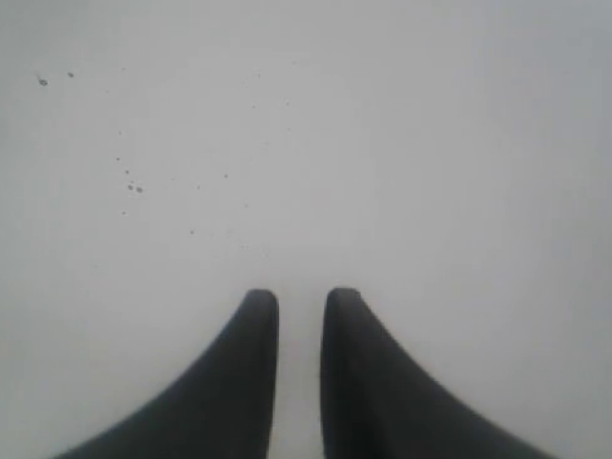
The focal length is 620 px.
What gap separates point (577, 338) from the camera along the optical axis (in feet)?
2.217

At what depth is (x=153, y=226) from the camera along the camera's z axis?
1.994 feet

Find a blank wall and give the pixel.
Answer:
(411,107)

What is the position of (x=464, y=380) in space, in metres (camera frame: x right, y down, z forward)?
(0.168, 0.159, 0.671)

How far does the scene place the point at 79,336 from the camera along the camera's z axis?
623mm

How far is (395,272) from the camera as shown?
0.641 m

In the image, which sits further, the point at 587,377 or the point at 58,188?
the point at 587,377

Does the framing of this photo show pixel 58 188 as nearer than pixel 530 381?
Yes

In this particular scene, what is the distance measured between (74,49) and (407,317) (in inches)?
16.56

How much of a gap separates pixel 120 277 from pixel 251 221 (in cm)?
14.0

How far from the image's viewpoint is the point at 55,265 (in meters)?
0.609

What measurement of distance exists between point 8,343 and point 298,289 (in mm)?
288

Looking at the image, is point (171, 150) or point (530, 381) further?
point (530, 381)

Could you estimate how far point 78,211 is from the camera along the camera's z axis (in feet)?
1.971

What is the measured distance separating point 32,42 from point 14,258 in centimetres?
20.6

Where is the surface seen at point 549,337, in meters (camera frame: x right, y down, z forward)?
(0.260, 0.115, 0.673)

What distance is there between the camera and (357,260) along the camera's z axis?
0.634 meters

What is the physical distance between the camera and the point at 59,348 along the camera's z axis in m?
0.625
